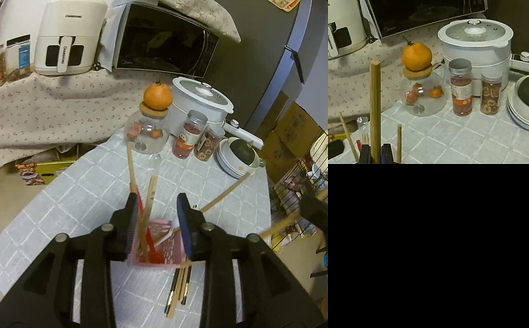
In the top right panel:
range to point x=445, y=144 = 42.8 centimetres
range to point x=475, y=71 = 47.9 centimetres
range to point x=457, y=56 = 48.9 centimetres
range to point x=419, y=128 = 48.4 centimetres
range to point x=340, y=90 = 67.8 centimetres
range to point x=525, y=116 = 40.0 centimetres
